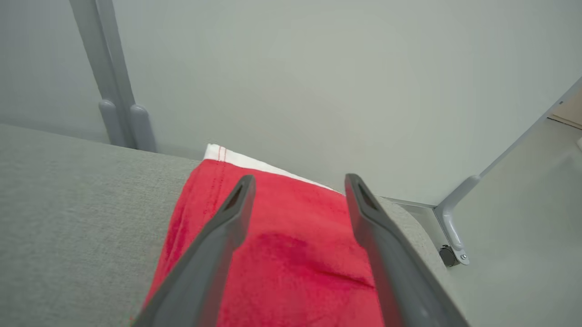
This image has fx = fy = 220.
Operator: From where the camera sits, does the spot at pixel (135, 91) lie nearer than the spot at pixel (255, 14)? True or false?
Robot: false
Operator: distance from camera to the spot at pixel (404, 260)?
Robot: 64 millimetres
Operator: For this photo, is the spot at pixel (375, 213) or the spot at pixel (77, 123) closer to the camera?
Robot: the spot at pixel (375, 213)
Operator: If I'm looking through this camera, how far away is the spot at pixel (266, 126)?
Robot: 565 millimetres
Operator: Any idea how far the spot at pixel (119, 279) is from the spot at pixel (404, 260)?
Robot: 206 millimetres
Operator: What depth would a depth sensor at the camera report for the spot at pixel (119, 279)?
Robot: 169 millimetres
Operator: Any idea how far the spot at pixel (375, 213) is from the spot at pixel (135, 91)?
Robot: 583 millimetres
